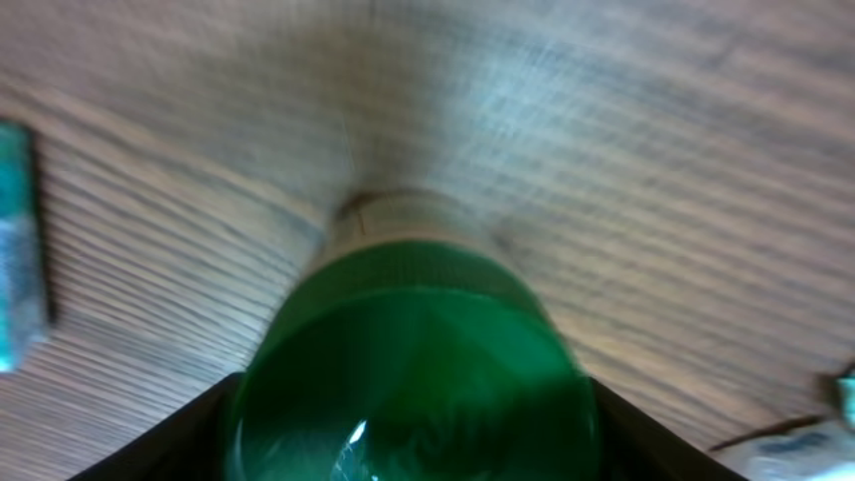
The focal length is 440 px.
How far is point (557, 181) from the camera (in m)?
0.148
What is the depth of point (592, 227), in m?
0.153
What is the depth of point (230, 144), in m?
0.140
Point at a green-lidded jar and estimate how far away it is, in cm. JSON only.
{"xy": [417, 382], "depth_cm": 7.1}
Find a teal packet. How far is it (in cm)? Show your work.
Location: (22, 279)
Opposite edges: (24, 128), (24, 356)
Size in the image = 356 - 128 = 228 px
Physical size ≈ 7.3 cm
Depth = focal length * physical size / size in the image = 440 * 7.3 / 228 = 14.1 cm
